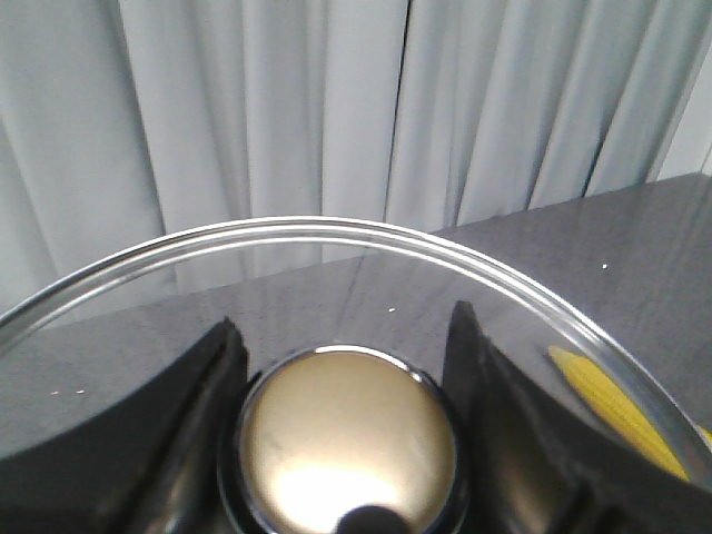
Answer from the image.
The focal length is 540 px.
the spot at pixel column 5, row 302 further from lens than the spot at pixel column 600, row 57
Answer:
no
How far from the spot at pixel column 239, row 56 is the spot at pixel column 268, row 317, in mm? Reply in plain English.
Answer:
Between the spot at pixel column 268, row 317 and the spot at pixel column 239, row 56, the distance is 285 mm.
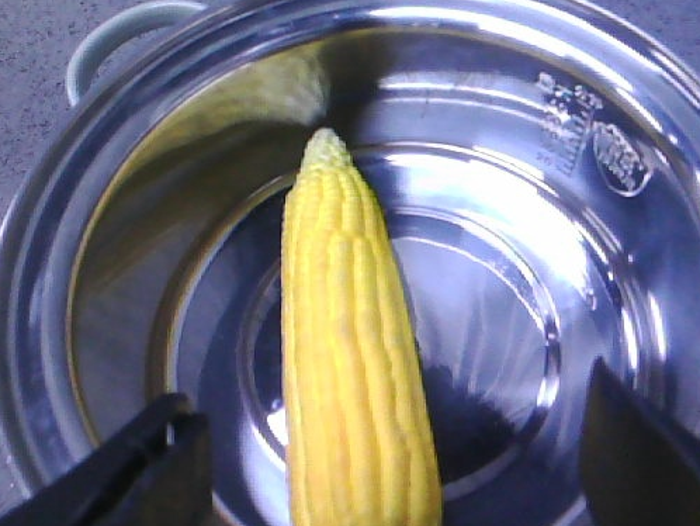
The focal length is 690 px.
the spot at pixel column 405, row 24 further from lens than the spot at pixel column 182, row 415
Answer:
yes
How far from the spot at pixel column 177, row 47 is the spot at pixel column 405, row 24, in mm? Reply in plain English.
Answer:
Between the spot at pixel column 405, row 24 and the spot at pixel column 177, row 47, the distance is 83 mm.
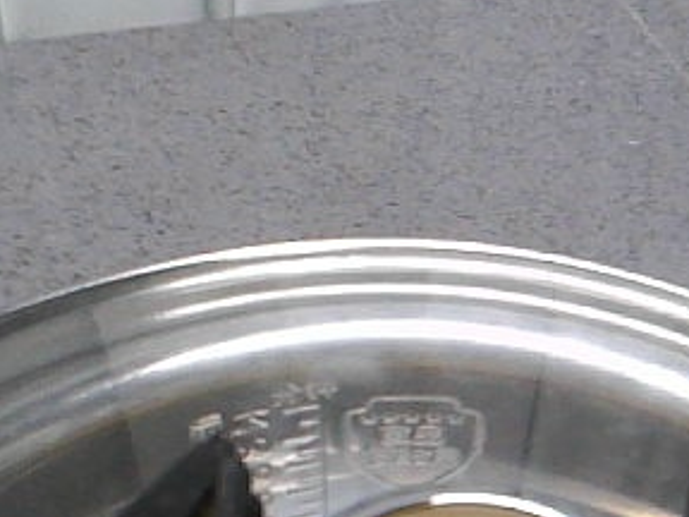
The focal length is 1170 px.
the spot at pixel column 376, row 341 further from lens than the spot at pixel column 127, row 199
Answer:
no
How far from the spot at pixel column 314, row 295 is the spot at pixel column 269, row 82, in mm? Reply in plain English.
Answer:
Between the spot at pixel column 269, row 82 and the spot at pixel column 314, row 295, the distance is 303 mm.
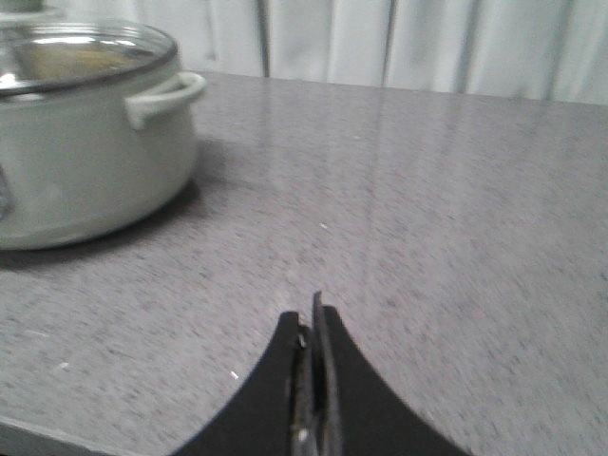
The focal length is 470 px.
the spot at pixel column 179, row 78 further from lens than the spot at pixel column 81, row 99
Answer:
yes
How far from the spot at pixel column 190, row 333 is the spot at pixel column 550, row 204, in mm? Reply in plain English.
Answer:
Between the spot at pixel column 550, row 204 and the spot at pixel column 190, row 333, the distance is 350 mm.
